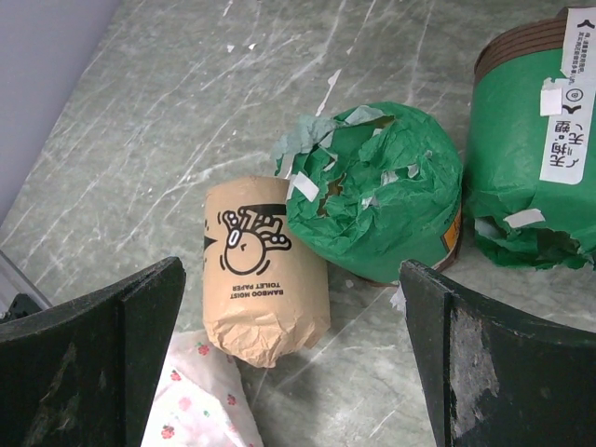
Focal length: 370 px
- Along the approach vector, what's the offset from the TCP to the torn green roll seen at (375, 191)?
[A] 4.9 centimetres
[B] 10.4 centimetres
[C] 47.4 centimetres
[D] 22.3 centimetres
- [A] 4.9 centimetres
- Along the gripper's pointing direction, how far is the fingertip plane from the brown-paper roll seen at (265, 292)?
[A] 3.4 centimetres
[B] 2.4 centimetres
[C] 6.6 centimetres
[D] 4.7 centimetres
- [D] 4.7 centimetres
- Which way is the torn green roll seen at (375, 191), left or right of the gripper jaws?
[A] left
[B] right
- [B] right
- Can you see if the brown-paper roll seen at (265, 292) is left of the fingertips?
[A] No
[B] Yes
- [B] Yes
